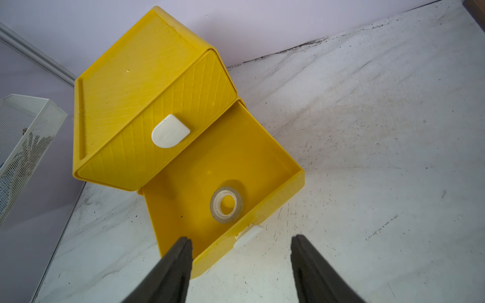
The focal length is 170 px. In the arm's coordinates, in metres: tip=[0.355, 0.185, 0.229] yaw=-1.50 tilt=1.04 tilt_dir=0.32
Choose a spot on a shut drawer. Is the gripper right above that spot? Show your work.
Shut drawer: pixel (183, 110)
Spot straight below the gripper: (292, 251)
Error right in the picture: about -0.076 m
Error up in the picture: about 0.128 m
Picture right, in the arm's axes = (cos(yaw), sin(yaw)) = (cos(-1.50), sin(-1.50)) = (0.071, -0.997)
Picture up, in the arm's axes = (-sin(yaw), cos(yaw)) = (0.997, 0.071)
Move = error right * picture right + error up * picture up = -0.076 * (0.071, -0.997) + 0.128 * (0.997, 0.071) = (0.122, 0.085) m
Target = tip + move = (0.355, 0.185) + (0.122, 0.085) = (0.477, 0.270) m
Distance to move = sqrt(0.122^2 + 0.085^2) = 0.149 m
Lined up (within 0.02 m)? 0.149 >= 0.02, so no
